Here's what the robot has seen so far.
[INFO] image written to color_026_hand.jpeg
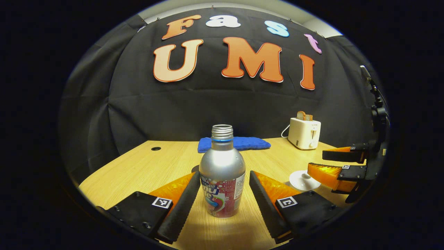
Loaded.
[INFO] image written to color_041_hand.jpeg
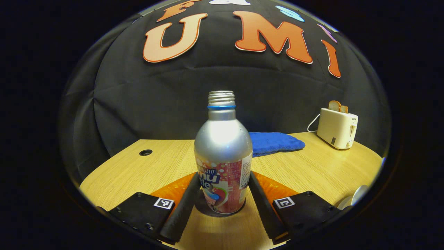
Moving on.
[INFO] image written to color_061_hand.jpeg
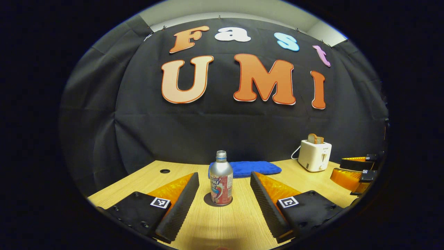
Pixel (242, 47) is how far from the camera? ~483 millimeters
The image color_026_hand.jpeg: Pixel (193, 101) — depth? ~535 millimeters
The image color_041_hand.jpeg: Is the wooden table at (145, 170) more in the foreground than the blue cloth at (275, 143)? yes
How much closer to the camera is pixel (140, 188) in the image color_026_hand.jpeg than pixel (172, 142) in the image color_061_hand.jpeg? 358 millimeters
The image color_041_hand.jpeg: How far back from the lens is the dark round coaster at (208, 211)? ~122 millimeters
